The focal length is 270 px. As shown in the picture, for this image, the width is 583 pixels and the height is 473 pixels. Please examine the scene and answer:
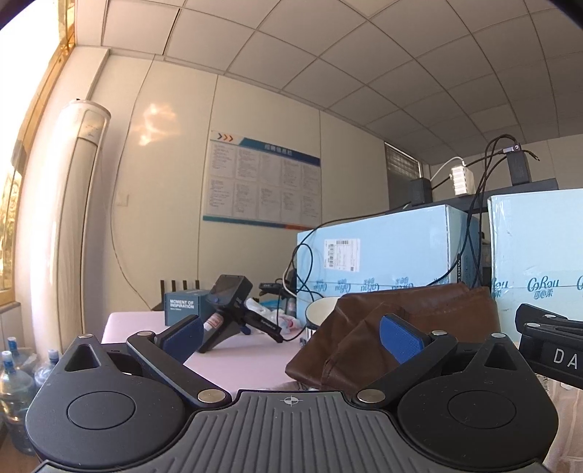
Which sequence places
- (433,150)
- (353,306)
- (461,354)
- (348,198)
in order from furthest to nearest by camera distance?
(433,150) → (348,198) → (353,306) → (461,354)

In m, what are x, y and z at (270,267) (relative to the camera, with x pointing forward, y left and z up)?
(2.316, 0.194, -0.140)

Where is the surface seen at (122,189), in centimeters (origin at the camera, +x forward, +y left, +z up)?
(164.8, 123.0, 44.3)

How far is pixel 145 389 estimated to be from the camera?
0.057m

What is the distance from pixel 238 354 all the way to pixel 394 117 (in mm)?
3184

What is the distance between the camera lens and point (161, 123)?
1813mm

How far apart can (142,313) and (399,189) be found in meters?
3.529

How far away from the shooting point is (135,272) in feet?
5.517

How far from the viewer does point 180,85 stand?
74.34 inches

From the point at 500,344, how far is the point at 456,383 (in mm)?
36

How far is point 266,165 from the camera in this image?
2.341 meters

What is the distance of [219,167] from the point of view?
2.095m

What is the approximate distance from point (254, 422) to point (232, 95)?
2.641m

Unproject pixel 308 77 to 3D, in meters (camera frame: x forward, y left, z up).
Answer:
(2.193, -0.139, 1.640)

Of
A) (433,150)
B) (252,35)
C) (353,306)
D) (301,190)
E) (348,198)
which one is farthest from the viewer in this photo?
(433,150)

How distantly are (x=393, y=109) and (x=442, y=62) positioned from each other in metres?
0.951

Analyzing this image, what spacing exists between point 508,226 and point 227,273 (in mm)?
1985

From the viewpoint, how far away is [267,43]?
172.6cm

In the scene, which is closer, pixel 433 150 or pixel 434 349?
pixel 434 349

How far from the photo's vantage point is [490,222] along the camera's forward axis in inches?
12.94

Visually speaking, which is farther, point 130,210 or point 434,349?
point 130,210

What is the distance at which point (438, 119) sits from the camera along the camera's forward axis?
8.708 feet

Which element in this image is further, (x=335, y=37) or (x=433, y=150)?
(x=433, y=150)
